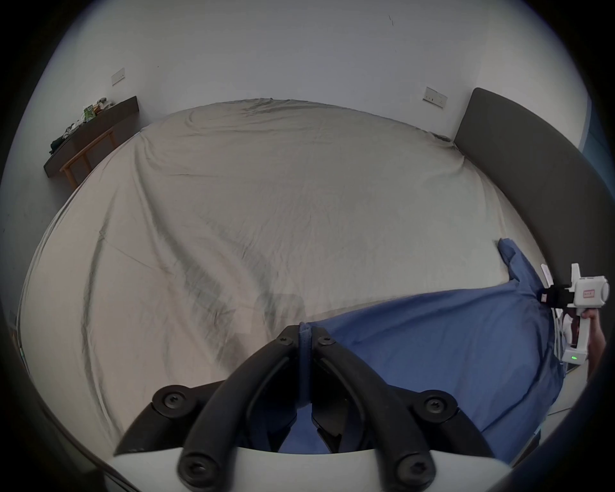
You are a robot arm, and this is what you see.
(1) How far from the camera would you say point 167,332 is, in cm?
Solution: It's roughly 13.6 cm from the lens.
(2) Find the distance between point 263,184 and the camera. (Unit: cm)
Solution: I'd say 28.8 cm.
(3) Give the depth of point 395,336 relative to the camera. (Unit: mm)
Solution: I'd say 159 mm.
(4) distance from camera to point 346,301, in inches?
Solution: It's roughly 7.2 in from the lens.
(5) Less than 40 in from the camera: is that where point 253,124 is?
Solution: yes
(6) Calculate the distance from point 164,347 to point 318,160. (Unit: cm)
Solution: My estimate is 40.1 cm.
